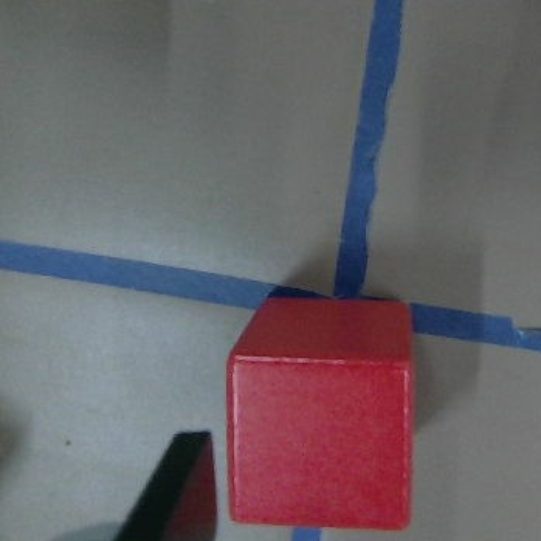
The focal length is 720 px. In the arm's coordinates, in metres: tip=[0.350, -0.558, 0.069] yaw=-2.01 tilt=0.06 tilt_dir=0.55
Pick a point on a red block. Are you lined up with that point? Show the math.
Red block: at (318, 368)
Spot straight below the gripper: (423, 340)
Offset right in the image ≈ -0.028 m
Offset up in the image ≈ 0.008 m (measured parallel to the ground, though from here the point appears below the landing spot)
Image right, in the arm's axes = (cos(yaw), sin(yaw)) = (cos(-2.01), sin(-2.01)) = (-0.425, -0.905)
Image up, in the arm's axes = (-sin(yaw), cos(yaw)) = (0.905, -0.425)
Move = offset right · image right + offset up · image up = -0.028 · (-0.425, -0.905) + 0.008 · (0.905, -0.425) = (0.019, 0.022) m
Goal = tip + move = (0.350, -0.558) + (0.019, 0.022) = (0.369, -0.536) m
Distance to move = √(0.019² + 0.022²) = 0.029 m
Lined up (within 0.02 m)? 0.029 ≥ 0.02, so no
